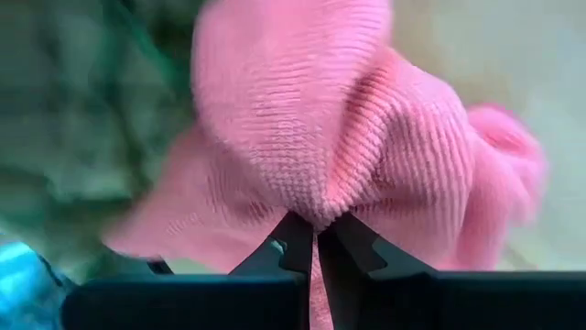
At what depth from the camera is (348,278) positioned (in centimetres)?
7.0

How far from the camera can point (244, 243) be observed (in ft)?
0.369

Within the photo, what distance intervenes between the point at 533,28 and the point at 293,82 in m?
0.085

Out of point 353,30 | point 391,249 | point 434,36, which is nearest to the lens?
point 391,249

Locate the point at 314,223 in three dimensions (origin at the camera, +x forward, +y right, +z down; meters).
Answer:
(0.087, 0.007, 0.017)

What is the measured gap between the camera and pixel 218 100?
10.0 centimetres

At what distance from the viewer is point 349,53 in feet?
0.295

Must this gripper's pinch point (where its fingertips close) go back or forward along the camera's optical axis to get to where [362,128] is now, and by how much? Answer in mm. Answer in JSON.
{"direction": "back", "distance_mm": 19}

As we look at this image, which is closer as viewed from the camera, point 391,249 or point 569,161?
point 391,249

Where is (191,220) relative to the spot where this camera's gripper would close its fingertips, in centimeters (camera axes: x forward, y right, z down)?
(1.1, -5.0, 0.4)

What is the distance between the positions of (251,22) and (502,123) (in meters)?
0.094

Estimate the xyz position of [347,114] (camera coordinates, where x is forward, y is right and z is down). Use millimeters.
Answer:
(93, 18, -15)

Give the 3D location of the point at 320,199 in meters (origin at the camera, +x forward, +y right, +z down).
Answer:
(0.089, 0.009, 0.011)

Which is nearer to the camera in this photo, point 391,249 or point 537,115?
point 391,249

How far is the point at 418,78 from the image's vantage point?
0.308 ft

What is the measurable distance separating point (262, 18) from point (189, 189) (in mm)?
67

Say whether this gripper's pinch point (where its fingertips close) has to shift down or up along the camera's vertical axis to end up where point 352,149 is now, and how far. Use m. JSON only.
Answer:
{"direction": "up", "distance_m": 0.023}

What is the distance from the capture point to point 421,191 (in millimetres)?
88

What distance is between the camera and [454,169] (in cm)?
8.6

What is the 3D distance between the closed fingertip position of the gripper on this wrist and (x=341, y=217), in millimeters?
23

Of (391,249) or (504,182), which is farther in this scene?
(504,182)

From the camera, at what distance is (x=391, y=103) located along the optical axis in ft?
0.288

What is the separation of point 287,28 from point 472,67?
0.071 m

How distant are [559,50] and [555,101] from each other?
16 millimetres

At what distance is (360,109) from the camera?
9.2 centimetres

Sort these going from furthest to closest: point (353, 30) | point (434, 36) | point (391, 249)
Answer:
point (434, 36) → point (353, 30) → point (391, 249)

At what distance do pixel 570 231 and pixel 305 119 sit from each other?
10.4cm
